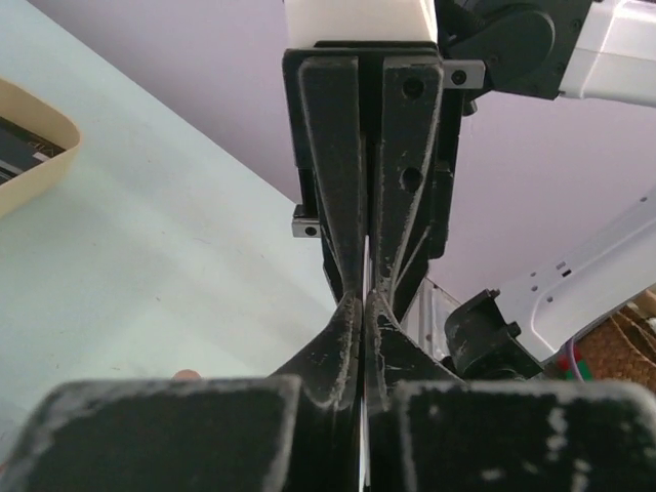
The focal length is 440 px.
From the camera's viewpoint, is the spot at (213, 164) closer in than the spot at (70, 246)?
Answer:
no
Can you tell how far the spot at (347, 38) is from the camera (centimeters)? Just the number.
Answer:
16.7
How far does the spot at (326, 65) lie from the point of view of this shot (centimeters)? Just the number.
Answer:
15.7
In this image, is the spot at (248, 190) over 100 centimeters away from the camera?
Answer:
no
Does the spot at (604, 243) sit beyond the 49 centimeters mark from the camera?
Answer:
no
